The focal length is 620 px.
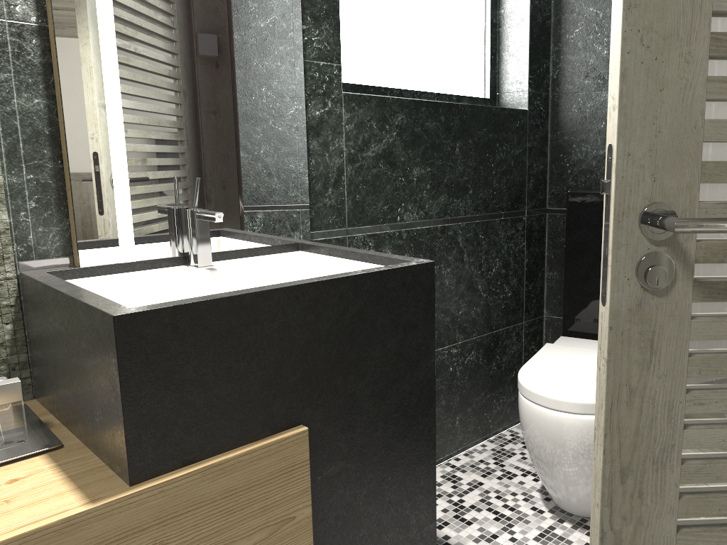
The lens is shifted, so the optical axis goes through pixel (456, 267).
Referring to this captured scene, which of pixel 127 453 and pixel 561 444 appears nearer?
pixel 127 453

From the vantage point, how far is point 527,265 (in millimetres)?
3025

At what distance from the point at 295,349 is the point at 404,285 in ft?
1.11

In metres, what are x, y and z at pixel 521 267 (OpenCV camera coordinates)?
(0.31, 0.00, 2.99)

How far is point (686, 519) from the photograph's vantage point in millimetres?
1128

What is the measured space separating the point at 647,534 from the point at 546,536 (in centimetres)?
120

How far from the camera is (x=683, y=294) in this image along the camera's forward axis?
1.03 meters

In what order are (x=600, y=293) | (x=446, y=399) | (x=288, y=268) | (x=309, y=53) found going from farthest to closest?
(x=446, y=399) > (x=309, y=53) > (x=288, y=268) > (x=600, y=293)

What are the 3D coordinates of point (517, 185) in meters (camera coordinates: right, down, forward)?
(0.28, -0.38, 2.89)

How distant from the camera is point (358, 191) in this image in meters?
2.21

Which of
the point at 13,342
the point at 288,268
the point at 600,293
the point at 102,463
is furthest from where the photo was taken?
the point at 288,268

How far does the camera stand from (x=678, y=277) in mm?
1024

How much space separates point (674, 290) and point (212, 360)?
877mm

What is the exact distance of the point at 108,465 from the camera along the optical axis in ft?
3.96

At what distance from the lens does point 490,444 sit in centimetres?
291

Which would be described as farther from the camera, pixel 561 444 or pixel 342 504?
pixel 561 444

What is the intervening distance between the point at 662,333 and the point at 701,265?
0.13m

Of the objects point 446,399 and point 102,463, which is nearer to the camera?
point 102,463

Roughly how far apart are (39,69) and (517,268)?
2027 millimetres

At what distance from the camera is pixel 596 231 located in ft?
9.05

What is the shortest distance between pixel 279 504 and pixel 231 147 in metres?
1.01

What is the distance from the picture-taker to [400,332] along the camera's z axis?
5.22 ft

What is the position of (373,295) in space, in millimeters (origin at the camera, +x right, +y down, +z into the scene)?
(-202, 67, 1510)
